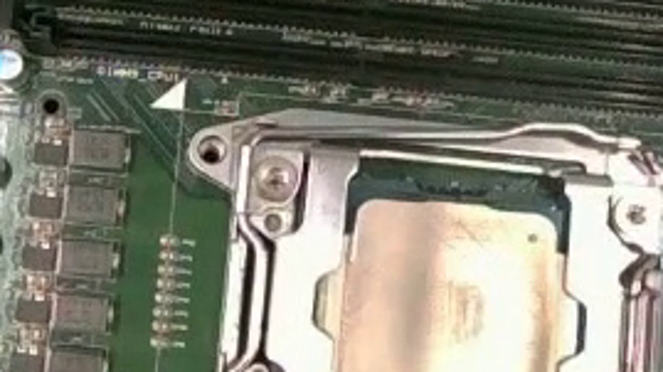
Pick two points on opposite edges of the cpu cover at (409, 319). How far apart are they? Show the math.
Physical span ≈ 8.2 cm
Endpoints: (222, 309), (660, 333)
Span in the image = √((660 - 222)² + (333 - 309)²) = 439 px
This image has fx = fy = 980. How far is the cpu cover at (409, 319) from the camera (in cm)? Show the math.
Depth = focal length × physical span / span in the image = 980 × 8.2 / 439 = 18.3 cm
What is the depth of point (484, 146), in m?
0.191
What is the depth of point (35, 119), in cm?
19.1
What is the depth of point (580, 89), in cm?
19.2
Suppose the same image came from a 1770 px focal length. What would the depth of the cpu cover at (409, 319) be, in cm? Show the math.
Depth = focal length × physical span / span in the image = 1770 × 8.2 / 439 = 33.1 cm
